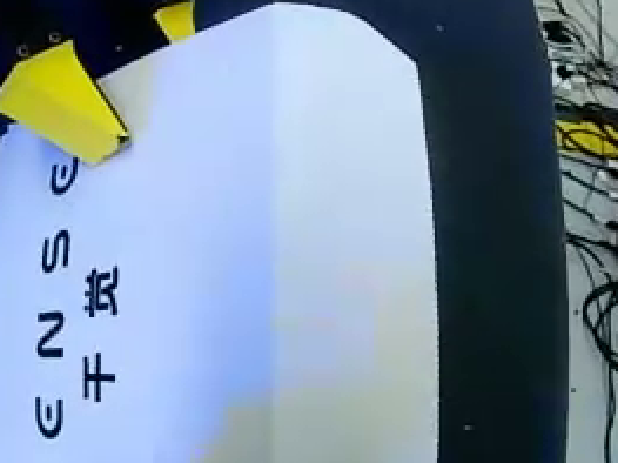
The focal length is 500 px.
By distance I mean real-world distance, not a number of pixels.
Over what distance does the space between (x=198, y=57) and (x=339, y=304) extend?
84 mm

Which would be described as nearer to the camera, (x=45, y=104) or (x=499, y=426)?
(x=45, y=104)

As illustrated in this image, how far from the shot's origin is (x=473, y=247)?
0.197 m

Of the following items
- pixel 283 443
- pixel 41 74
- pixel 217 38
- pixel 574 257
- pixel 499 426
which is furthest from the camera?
pixel 574 257

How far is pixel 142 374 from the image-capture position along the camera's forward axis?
11.6cm

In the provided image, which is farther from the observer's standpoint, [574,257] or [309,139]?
[574,257]

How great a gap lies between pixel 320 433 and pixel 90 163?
0.360 ft

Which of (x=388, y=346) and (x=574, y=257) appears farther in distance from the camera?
(x=574, y=257)

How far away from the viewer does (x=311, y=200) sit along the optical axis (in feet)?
0.389

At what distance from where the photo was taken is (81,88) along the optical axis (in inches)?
5.01

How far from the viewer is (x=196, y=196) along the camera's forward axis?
12.6 centimetres

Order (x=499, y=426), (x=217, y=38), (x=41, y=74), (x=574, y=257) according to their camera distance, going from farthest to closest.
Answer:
(x=574, y=257)
(x=499, y=426)
(x=217, y=38)
(x=41, y=74)

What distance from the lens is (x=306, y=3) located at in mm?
234

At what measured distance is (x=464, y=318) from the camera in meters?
0.189

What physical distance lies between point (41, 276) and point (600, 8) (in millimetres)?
1526

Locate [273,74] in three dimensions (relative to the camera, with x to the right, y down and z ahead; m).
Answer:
(-0.009, -0.041, 0.125)

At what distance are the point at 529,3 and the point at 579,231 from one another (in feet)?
2.505

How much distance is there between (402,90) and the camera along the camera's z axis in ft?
0.483

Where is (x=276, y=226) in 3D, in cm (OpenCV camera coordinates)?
(-0.7, -0.1, 11.2)

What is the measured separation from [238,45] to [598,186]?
38.45 inches

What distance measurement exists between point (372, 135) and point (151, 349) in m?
0.081

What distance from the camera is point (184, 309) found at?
116 millimetres

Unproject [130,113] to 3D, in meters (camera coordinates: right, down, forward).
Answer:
(-0.055, -0.039, 0.147)
